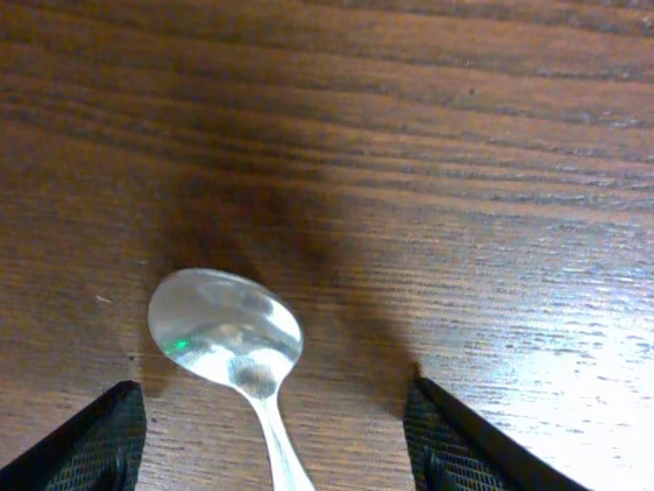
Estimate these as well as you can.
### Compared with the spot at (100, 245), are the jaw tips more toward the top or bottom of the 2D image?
Bottom.

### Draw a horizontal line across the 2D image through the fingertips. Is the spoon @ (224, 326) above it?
Yes.

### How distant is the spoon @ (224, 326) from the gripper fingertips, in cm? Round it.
2 cm.

